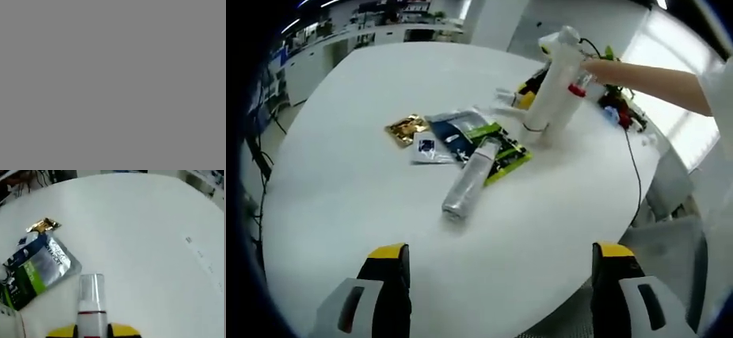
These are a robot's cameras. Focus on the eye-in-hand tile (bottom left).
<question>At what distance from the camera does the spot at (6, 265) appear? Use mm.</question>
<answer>Looking through the camera, the spot at (6, 265) is about 170 mm away.</answer>
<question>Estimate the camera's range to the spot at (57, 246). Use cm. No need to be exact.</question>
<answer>From where the picture was taken, the spot at (57, 246) is about 20 cm away.</answer>
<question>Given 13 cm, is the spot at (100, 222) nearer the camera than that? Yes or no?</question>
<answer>no</answer>
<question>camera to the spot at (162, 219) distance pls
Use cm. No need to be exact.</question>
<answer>In camera coordinates, the spot at (162, 219) has a depth of 28 cm.</answer>
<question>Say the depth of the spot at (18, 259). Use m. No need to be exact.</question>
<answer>The estimated depth of the spot at (18, 259) from the camera is 0.18 m.</answer>
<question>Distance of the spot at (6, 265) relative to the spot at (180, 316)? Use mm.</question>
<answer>distance from the spot at (180, 316) to the spot at (6, 265) is roughly 309 mm</answer>
